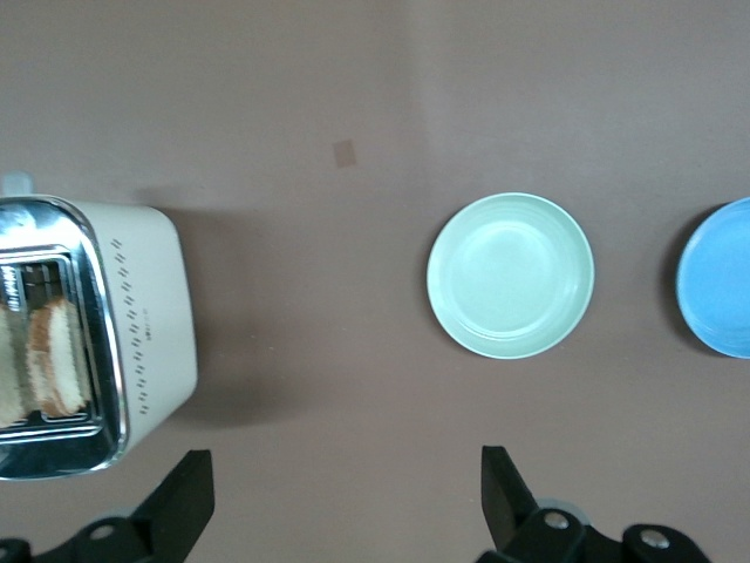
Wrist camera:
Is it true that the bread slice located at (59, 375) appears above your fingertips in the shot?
Yes.
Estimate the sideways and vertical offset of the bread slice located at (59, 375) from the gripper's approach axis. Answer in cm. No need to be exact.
You'd move 26 centimetres left and 3 centimetres down.
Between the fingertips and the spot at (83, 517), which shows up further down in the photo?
The spot at (83, 517) is further down in the photo.
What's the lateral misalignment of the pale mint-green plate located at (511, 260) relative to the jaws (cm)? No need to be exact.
My estimate is 17 centimetres right.
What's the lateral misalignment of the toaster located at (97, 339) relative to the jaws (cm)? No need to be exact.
My estimate is 23 centimetres left.
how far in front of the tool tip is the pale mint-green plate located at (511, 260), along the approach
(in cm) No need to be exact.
Close to 40 centimetres.
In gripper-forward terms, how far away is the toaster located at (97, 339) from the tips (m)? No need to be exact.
Roughly 0.22 metres ahead of the tips.
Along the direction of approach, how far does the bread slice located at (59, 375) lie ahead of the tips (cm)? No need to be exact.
Estimated 21 centimetres.
